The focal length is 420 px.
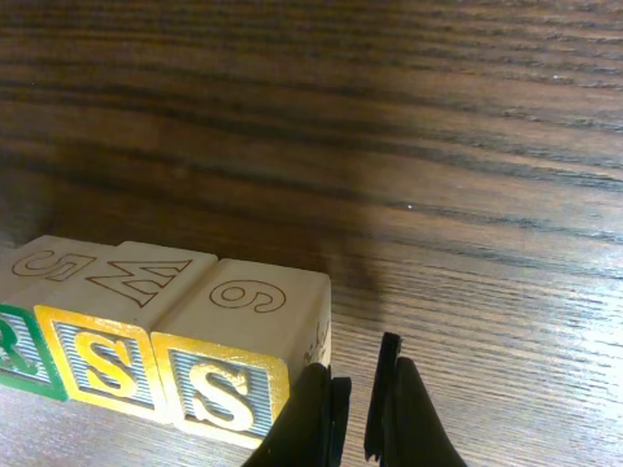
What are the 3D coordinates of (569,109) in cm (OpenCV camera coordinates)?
(4.6, -2.2, 7.3)

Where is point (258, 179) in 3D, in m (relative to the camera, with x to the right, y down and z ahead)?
(-0.012, -0.013, 0.099)

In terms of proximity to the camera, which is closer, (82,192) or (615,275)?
(615,275)

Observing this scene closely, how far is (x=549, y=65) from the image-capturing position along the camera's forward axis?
2.78 inches

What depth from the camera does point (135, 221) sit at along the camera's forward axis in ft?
0.38

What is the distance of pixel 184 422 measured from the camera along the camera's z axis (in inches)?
3.85

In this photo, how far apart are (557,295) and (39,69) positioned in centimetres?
13.1

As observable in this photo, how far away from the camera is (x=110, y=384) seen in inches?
3.92

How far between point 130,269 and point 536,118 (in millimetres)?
97

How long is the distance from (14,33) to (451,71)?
0.10m

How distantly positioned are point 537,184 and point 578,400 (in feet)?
0.19

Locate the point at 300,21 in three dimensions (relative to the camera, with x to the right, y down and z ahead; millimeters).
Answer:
(-2, -41, 81)

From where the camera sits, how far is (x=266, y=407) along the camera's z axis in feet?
0.29

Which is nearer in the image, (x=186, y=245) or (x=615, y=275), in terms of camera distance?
(x=615, y=275)

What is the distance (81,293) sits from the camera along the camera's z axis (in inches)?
3.88

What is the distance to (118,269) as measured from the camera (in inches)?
4.25

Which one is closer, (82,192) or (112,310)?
(112,310)

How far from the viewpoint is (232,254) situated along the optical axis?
11.1 centimetres

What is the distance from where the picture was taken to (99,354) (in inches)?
3.77

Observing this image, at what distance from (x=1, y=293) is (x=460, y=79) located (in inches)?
4.36
